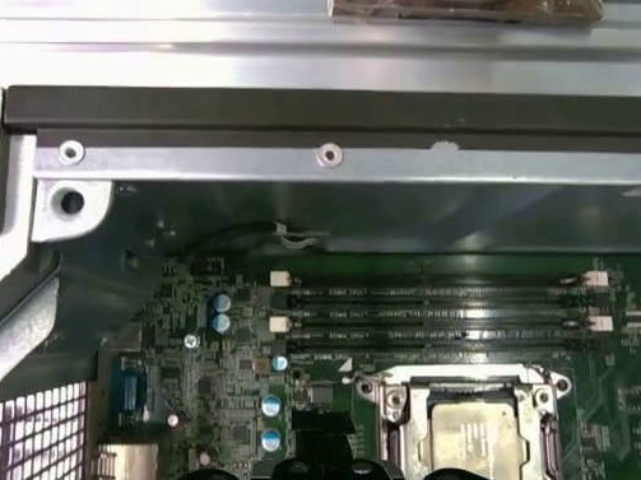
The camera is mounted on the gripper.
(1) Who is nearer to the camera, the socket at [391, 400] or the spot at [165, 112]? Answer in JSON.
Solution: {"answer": "spot at [165, 112]"}
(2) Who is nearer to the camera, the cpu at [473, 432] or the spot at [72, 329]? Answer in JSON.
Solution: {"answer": "spot at [72, 329]"}
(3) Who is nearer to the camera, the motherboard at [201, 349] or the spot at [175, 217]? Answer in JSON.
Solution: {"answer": "spot at [175, 217]"}
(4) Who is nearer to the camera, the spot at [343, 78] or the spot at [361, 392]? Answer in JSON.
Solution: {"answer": "spot at [361, 392]"}
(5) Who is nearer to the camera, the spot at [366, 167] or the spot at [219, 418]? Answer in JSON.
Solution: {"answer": "spot at [366, 167]"}
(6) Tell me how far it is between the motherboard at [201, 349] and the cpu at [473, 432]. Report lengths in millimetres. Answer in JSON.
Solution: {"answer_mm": 132}
